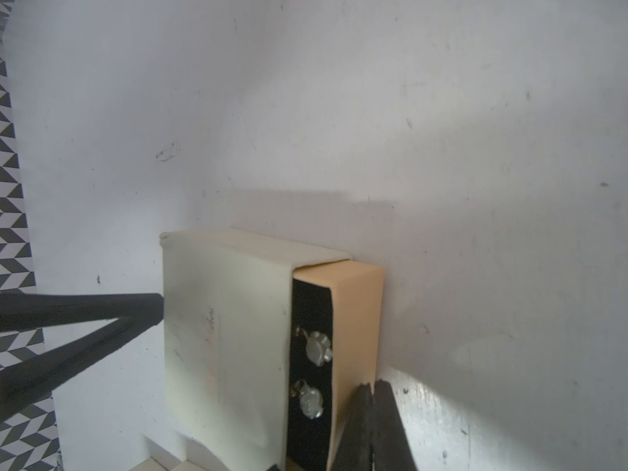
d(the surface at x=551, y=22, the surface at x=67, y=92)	0.402 m
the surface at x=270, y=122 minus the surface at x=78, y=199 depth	-0.171 m
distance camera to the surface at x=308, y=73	0.118 m
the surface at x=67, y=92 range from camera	0.304 m
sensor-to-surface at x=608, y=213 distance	0.062 m
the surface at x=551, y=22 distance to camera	0.068 m
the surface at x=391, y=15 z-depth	0.095 m
